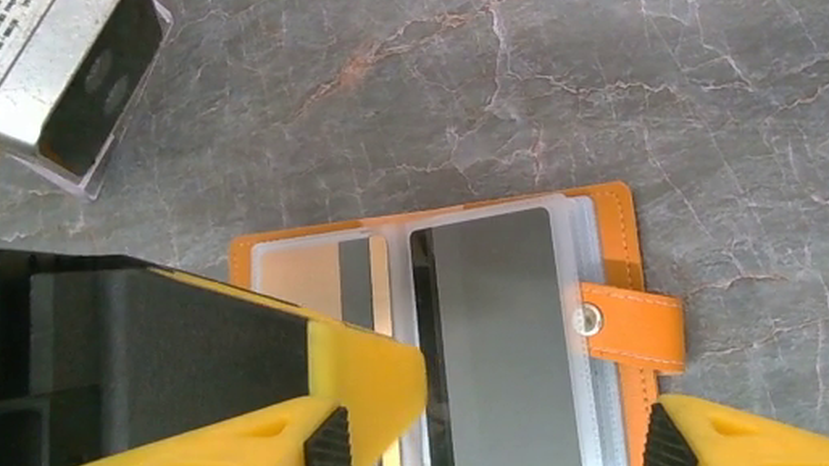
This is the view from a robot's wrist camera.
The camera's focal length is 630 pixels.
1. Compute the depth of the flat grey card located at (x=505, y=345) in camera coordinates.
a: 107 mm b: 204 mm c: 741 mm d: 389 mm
b
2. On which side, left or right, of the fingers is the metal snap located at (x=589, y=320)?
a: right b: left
a
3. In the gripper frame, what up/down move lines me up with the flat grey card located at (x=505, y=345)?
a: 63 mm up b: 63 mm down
b
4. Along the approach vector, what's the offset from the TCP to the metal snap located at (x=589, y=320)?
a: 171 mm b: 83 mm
b
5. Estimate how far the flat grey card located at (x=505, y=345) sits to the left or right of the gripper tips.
3 mm to the right.
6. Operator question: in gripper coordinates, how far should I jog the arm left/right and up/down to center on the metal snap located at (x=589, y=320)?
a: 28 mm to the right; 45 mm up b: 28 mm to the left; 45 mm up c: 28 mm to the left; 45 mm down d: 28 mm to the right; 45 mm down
d
